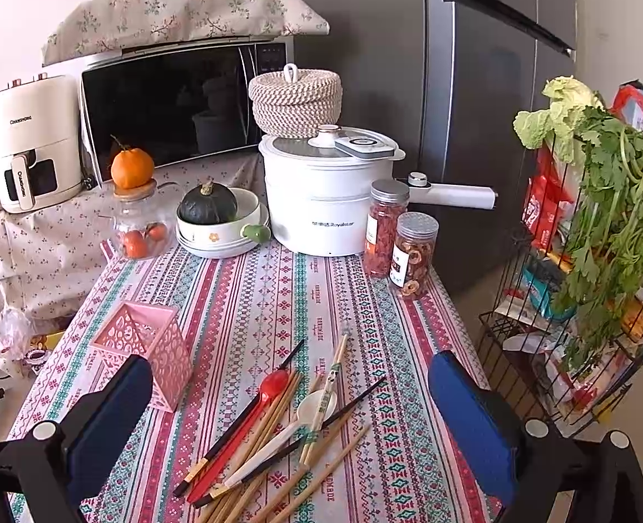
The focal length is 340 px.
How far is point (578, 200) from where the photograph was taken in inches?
13.41

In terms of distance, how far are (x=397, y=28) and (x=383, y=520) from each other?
81.9 cm

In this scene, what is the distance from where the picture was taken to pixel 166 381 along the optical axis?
319 mm

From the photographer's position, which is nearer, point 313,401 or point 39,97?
point 313,401

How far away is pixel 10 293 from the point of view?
1.802 feet

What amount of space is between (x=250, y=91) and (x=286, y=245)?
0.928ft

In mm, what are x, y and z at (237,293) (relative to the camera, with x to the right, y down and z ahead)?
(-128, 48, 509)

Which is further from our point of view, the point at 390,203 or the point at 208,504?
the point at 390,203

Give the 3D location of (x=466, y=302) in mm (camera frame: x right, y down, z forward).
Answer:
(435, 121, 952)

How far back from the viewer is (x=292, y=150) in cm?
52.3

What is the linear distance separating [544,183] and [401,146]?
0.380 meters

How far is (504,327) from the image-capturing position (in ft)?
1.822

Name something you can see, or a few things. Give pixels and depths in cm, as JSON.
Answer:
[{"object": "white spoon", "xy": [310, 409], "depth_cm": 34.1}, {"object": "table", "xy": [352, 284], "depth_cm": 53.3}, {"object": "red spoon", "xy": [272, 385], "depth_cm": 36.6}]

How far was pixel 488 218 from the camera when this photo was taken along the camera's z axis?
0.870 metres

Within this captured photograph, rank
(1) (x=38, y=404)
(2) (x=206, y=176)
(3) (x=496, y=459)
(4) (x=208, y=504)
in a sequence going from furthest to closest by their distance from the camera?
(2) (x=206, y=176)
(1) (x=38, y=404)
(4) (x=208, y=504)
(3) (x=496, y=459)

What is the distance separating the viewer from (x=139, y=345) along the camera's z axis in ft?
1.204

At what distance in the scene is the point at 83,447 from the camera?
0.060 m

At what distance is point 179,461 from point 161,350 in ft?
0.390
